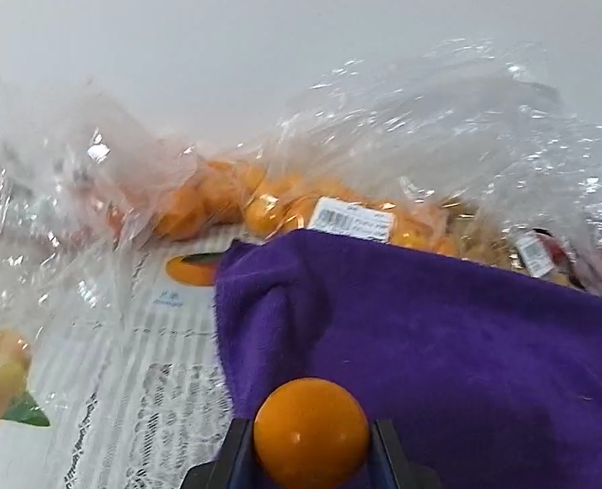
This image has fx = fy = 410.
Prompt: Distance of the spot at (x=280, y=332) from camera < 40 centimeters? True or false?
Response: true

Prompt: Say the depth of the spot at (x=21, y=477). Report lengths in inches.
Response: Depth: 4.9 inches.

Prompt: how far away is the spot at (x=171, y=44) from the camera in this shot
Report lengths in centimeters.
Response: Estimated at 33.0 centimeters.

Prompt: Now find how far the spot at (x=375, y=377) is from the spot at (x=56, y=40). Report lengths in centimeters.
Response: It's about 40.0 centimeters.

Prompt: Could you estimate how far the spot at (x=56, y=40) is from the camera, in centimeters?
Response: I'd estimate 31.3 centimeters.

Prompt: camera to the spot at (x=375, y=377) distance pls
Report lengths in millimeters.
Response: That's 203 millimeters.

